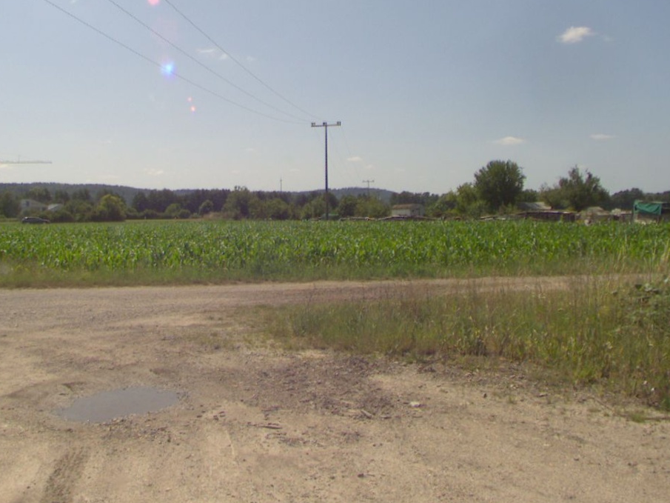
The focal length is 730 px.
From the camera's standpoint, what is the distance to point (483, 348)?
25.3 ft

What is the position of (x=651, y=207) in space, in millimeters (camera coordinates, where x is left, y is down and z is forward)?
(-26222, -3686, 65586)

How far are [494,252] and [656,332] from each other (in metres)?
12.4

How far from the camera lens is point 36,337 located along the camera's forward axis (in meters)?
8.79

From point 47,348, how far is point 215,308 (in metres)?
4.13

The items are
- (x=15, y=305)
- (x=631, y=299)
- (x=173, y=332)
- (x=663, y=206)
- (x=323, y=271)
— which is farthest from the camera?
(x=663, y=206)

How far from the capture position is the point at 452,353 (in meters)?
7.72

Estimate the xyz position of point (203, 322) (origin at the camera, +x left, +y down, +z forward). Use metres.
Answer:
(1.93, 1.00, 10.45)

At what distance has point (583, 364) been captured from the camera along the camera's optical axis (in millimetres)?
7102

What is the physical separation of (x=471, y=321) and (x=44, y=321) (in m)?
5.98

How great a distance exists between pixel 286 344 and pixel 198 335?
1.22m

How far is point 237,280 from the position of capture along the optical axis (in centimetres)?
1545

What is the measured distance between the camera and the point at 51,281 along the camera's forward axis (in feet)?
47.1

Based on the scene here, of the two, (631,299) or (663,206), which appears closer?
(631,299)

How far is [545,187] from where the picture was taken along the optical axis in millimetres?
80811

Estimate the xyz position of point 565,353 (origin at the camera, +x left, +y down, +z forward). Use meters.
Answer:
(-2.11, 0.91, 7.21)

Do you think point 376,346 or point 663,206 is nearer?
point 376,346

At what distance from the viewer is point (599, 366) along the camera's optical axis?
275 inches

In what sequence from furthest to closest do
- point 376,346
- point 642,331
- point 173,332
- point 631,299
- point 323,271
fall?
point 323,271 > point 173,332 > point 631,299 > point 376,346 > point 642,331

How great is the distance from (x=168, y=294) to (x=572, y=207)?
7617 centimetres

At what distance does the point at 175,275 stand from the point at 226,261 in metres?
2.66

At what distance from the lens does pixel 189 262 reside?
53.9 feet

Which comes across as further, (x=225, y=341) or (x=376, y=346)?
(x=225, y=341)
